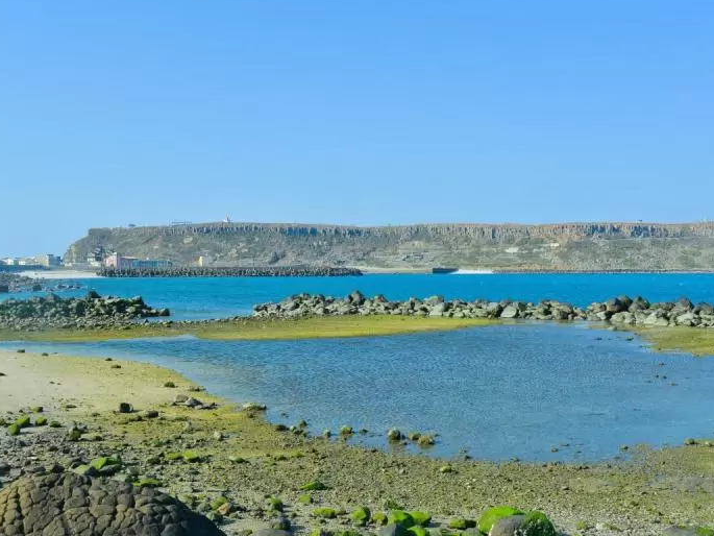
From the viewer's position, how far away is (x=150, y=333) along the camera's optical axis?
1720 inches

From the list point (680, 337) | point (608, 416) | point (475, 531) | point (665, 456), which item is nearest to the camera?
point (475, 531)

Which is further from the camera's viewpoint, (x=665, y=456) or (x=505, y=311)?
(x=505, y=311)

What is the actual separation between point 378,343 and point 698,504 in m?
27.2

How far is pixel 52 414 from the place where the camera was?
1846 centimetres

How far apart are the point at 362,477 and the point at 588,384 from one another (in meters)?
13.1

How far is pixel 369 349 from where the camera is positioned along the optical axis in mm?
35537

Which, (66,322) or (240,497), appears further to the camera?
(66,322)

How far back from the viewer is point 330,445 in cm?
1591

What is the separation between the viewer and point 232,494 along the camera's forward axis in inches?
474

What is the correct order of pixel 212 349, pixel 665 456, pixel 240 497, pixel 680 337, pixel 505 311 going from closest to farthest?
pixel 240 497
pixel 665 456
pixel 212 349
pixel 680 337
pixel 505 311

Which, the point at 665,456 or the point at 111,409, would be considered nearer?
the point at 665,456

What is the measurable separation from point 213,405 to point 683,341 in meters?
27.2

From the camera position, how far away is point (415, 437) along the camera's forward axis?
54.1 feet

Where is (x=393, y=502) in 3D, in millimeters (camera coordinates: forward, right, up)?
(11803, 521, -3342)

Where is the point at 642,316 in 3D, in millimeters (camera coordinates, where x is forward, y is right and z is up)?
(54144, 18771, -3193)

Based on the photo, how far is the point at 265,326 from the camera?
4896 cm

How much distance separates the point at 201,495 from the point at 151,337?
30.7 m

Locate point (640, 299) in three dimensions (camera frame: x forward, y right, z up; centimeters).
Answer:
(6248, 2149, -242)

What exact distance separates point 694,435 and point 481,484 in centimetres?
663

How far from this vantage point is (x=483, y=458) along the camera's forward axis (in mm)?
14926

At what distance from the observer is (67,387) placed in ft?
74.1

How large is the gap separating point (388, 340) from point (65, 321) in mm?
20352
